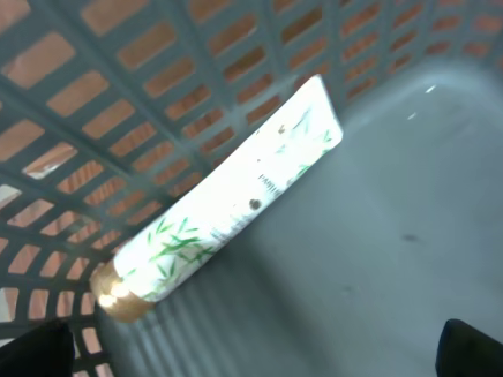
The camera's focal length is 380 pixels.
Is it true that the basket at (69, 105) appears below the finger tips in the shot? no
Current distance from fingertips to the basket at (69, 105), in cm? roughly 12.9cm
